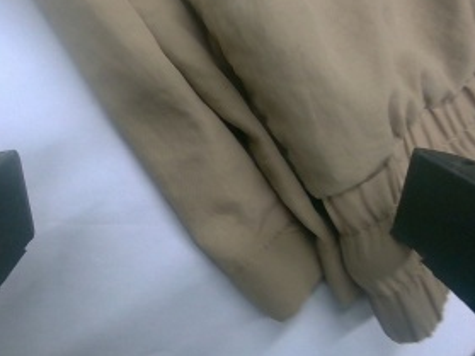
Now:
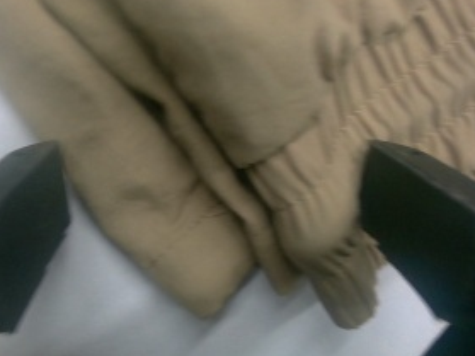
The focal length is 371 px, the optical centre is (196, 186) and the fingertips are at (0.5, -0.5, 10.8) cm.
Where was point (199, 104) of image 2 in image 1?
[289, 144]
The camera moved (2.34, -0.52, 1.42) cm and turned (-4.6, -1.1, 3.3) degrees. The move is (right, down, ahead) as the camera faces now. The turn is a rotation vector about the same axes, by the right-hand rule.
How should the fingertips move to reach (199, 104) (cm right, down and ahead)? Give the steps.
Match in image 1: (289, 144)
Lens distortion: small
With the camera's turn undone = (289, 144) rotated by (4.6, 1.1, -3.3) degrees = (294, 108)
Disparity in x = 294 - 199 = 95 px
Pixels from centre = 294 - 196 = 98 px
Depth = (focal length * move right - pixels from centre * move ahead) / disparity = (371 * 2.34 - 98 * 1.42) / 95 = (868.14 - 139.16) / 95 = 728.98 / 95 = 7.7 cm
Right of the camera = (x - centre x) * depth / focal length = (199 - 196) * 7.7 / 371 = 0.1 cm
Down from the camera = (y - centre y) * depth / focal length = (104 - 186) * 7.7 / 371 = -1.7 cm
Offset = (right, down, depth) - fingertips = (0.1, -1.7, 7.7) - (0.5, -0.5, 10.8) = (-0.4, -1.2, -3.1) cm
Would the fingertips close on that exact spot? no
